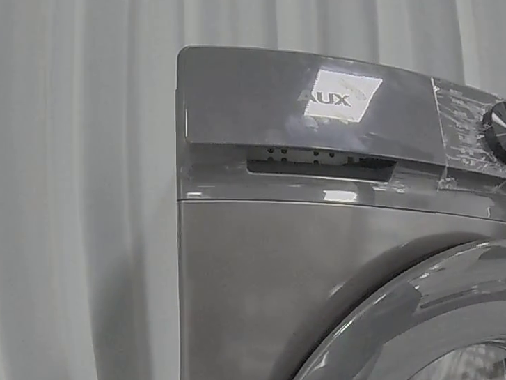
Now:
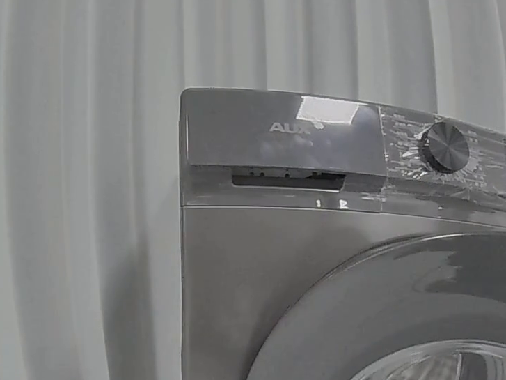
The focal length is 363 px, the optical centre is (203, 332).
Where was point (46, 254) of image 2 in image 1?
[28, 259]
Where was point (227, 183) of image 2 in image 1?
[240, 167]
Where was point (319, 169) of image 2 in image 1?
[358, 154]
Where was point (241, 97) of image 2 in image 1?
[257, 58]
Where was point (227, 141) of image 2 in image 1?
[238, 113]
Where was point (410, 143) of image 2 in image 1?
[470, 127]
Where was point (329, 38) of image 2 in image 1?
[345, 20]
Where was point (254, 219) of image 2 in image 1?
[275, 218]
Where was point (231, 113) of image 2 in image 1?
[244, 77]
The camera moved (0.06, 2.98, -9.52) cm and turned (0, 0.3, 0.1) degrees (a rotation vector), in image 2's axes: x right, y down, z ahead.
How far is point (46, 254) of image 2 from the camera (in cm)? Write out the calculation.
Same point in image 1: (28, 259)
Lens distortion: too large to triangulate
Depth by eye ≈ 76.3 cm
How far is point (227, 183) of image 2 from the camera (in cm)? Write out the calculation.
Same point in image 1: (240, 167)
Lens distortion: too large to triangulate
Depth by eye ≈ 35.4 cm
